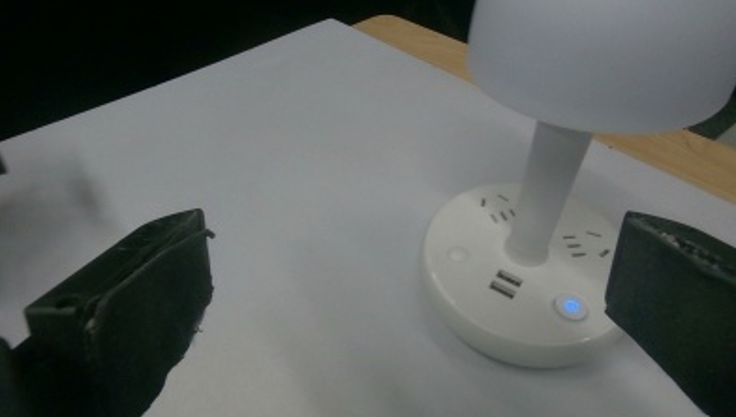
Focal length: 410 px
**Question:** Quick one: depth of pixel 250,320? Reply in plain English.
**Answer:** Roughly 248 millimeters from the viewpoint.

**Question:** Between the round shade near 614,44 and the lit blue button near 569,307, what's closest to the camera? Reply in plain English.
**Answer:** Should be the round shade.

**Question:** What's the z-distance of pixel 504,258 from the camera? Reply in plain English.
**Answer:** Close to 230 millimeters.

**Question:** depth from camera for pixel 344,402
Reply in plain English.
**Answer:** About 212 millimeters.

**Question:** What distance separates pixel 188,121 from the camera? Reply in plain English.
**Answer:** The camera is 404 millimeters from pixel 188,121.

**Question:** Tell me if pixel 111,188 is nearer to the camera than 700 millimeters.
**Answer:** Yep

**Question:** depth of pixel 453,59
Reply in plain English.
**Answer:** Close to 484 millimeters.

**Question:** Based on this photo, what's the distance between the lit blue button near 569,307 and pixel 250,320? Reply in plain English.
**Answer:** It comes to 179 millimeters.

